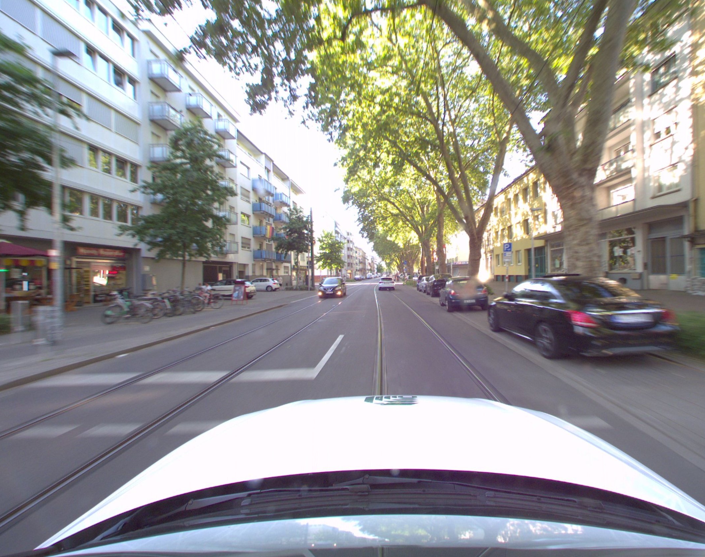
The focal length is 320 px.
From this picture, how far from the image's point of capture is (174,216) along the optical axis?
19060 millimetres

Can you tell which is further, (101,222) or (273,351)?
(101,222)

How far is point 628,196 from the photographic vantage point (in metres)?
20.6

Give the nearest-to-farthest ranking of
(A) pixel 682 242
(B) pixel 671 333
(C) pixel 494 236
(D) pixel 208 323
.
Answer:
(B) pixel 671 333 → (D) pixel 208 323 → (A) pixel 682 242 → (C) pixel 494 236

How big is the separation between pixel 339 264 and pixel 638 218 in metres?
48.4

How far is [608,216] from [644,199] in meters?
2.60

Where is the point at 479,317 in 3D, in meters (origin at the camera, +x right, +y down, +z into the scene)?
(4.55, 1.36, 10.98)

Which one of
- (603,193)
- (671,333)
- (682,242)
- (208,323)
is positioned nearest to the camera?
(671,333)

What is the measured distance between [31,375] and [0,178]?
900 cm

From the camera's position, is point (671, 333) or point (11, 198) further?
point (11, 198)

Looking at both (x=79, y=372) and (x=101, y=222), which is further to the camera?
(x=101, y=222)

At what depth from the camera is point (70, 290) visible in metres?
19.0

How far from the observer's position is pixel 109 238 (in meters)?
20.2

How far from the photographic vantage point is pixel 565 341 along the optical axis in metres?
4.79

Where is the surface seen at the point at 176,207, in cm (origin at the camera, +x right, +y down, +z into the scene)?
(-935, -379, 1842)

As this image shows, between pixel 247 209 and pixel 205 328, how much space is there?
29682 millimetres

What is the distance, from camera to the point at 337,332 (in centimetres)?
895

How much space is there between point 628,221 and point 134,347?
85.8 ft

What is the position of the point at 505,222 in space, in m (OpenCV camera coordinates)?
(20.98, -7.51, 41.73)

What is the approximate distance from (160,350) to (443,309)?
10.6 metres

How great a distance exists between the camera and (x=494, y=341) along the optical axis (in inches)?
278

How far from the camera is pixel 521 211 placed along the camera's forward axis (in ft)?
120

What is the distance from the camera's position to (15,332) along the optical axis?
426 inches
